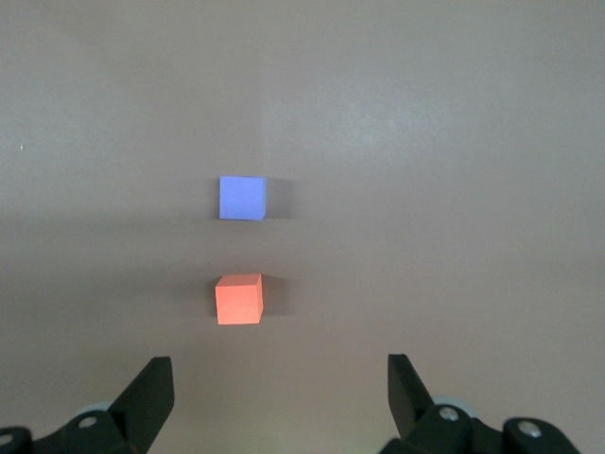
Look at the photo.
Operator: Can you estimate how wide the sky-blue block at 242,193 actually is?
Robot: approx. 6.4 cm
